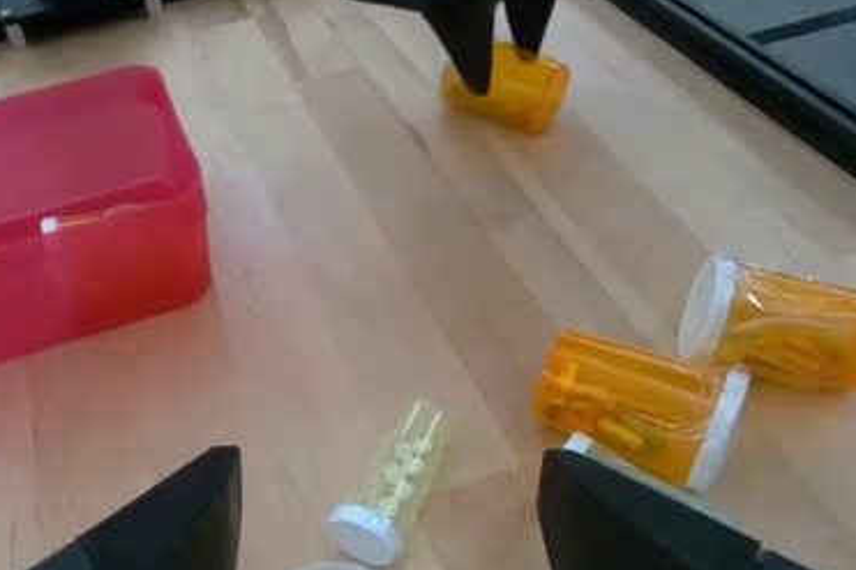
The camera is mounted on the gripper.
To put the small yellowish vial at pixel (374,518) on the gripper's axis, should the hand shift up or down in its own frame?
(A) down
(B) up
A

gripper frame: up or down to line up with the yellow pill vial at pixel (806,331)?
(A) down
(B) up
A

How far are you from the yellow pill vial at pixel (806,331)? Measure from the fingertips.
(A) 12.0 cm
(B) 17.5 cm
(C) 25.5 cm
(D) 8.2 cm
C

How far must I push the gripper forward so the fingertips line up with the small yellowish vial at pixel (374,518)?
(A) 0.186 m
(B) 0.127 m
B

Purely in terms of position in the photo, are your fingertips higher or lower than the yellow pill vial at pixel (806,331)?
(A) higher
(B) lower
B

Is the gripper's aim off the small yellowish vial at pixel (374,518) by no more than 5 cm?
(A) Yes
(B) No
B

